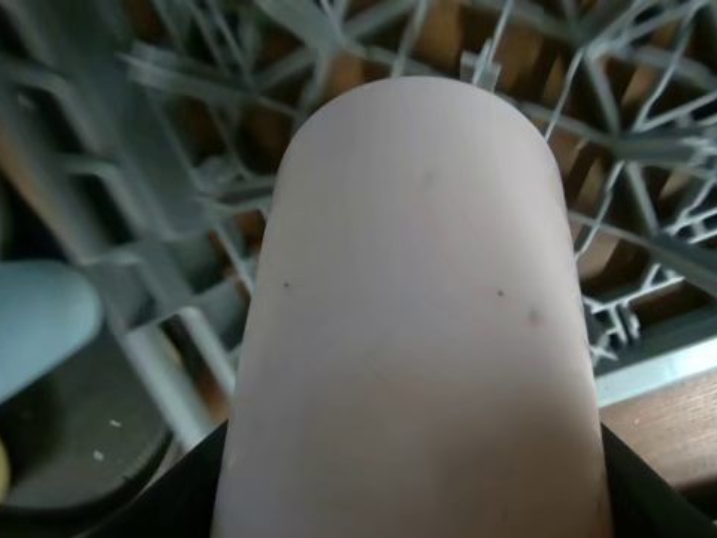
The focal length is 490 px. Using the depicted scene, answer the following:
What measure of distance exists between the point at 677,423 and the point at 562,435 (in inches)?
10.06

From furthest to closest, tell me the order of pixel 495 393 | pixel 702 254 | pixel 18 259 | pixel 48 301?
1. pixel 18 259
2. pixel 48 301
3. pixel 702 254
4. pixel 495 393

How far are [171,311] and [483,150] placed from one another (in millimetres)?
173

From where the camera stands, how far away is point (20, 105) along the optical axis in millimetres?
188

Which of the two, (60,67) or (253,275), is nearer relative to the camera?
(60,67)

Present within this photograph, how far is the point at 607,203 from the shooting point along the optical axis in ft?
0.74

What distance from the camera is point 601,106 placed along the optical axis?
0.22 meters

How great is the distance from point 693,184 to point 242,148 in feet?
0.74

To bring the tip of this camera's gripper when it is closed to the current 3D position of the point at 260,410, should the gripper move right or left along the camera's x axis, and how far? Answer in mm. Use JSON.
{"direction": "left", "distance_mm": 21}

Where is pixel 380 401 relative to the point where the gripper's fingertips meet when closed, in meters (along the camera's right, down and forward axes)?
(-0.005, -0.018, -0.034)

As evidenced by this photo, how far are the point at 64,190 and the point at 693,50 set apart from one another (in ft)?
0.89

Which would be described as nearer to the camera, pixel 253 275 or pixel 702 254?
pixel 702 254

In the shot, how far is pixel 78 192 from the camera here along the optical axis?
7.72 inches

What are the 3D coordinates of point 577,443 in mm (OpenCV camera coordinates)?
(30, 24, 64)

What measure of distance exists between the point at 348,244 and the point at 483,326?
0.87 inches

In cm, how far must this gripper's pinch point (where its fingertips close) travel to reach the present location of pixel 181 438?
14.0

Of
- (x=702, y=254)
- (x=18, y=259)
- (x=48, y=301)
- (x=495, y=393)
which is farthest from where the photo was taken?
(x=18, y=259)

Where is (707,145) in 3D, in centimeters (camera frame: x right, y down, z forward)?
(15.2, -5.4, 19.8)

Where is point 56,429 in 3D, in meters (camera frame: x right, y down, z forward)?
(-0.209, 0.112, 0.352)

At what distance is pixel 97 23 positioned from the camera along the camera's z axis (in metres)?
0.25

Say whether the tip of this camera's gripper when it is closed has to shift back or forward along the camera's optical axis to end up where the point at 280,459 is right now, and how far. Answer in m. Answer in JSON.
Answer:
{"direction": "back", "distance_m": 0.032}

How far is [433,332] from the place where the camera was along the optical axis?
0.204 feet

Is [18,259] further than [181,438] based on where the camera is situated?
Yes

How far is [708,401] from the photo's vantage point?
250mm

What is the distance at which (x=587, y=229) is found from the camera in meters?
0.23

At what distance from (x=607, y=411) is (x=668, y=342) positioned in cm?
6.1

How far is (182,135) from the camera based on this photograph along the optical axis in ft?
0.89
